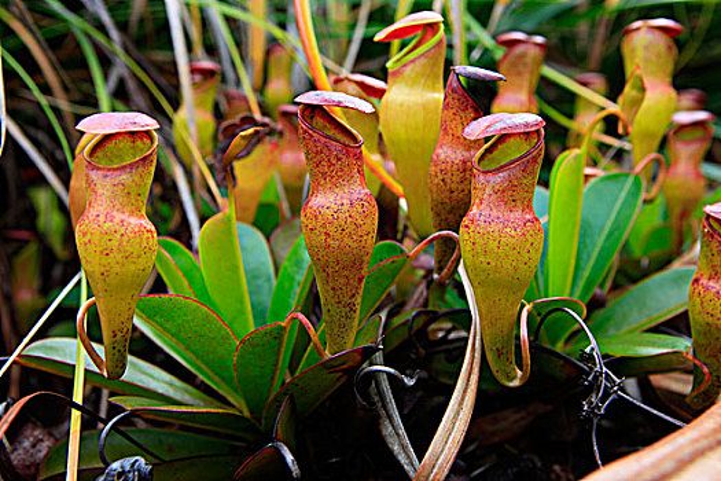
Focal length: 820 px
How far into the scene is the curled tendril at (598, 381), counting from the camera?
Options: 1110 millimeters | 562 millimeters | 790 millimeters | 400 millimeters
400 millimeters
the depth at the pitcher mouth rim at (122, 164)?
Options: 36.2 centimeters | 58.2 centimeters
36.2 centimeters
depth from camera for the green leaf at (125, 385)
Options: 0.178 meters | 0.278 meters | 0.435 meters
0.435 meters
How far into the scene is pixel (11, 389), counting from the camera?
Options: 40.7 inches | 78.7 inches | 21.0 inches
21.0 inches
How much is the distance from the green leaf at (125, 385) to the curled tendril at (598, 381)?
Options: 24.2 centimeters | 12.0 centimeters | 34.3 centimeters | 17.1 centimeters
24.2 centimeters
